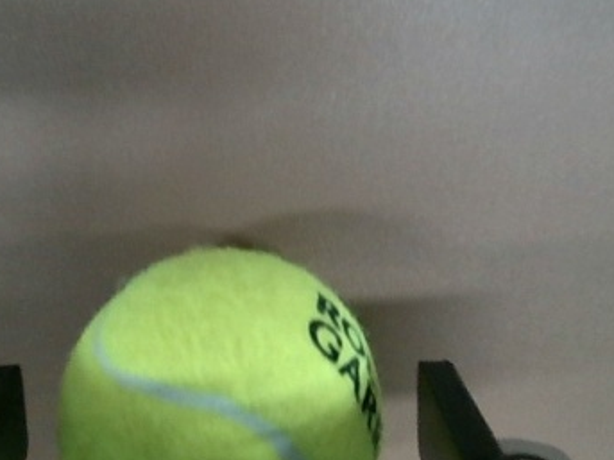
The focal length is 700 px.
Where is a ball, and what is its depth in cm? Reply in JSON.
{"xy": [224, 405], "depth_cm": 11.6}
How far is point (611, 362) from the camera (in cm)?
17.4
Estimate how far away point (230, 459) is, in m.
0.11
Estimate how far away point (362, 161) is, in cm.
16.1
